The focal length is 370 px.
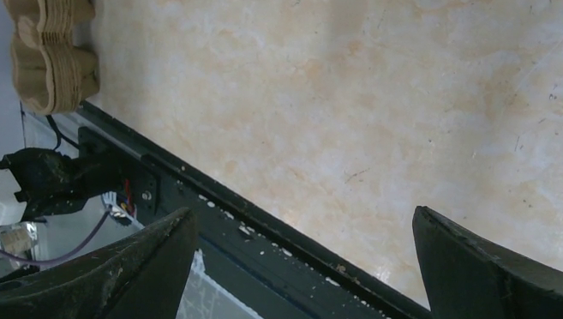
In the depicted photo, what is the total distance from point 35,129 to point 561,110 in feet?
2.740

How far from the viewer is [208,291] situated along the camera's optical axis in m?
0.544

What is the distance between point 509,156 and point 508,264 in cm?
22.5

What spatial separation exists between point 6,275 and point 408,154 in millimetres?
881

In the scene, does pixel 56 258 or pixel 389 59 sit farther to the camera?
pixel 56 258

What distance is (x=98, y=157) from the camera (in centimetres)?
57.2

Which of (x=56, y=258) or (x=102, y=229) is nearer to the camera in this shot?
(x=102, y=229)

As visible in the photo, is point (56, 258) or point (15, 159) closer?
point (15, 159)

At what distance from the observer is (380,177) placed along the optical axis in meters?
0.342

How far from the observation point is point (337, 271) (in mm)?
408

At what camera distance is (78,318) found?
7.6cm

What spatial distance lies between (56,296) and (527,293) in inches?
3.47

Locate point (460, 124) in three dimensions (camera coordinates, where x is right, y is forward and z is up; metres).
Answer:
(0.145, 0.287, 0.028)

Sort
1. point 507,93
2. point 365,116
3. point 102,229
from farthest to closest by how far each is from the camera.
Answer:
point 102,229
point 365,116
point 507,93

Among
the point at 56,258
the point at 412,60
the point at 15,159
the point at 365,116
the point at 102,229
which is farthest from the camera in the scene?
the point at 56,258

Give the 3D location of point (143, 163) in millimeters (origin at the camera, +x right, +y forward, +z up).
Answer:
(-199, 558, -6)

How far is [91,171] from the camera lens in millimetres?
550

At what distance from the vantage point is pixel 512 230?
28.2cm

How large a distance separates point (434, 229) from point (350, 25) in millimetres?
246

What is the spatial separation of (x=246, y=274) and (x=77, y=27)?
441mm

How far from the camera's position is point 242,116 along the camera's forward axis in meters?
0.426

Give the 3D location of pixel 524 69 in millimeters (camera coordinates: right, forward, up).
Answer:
(175, 250, 65)

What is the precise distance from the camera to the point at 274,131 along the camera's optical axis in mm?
404
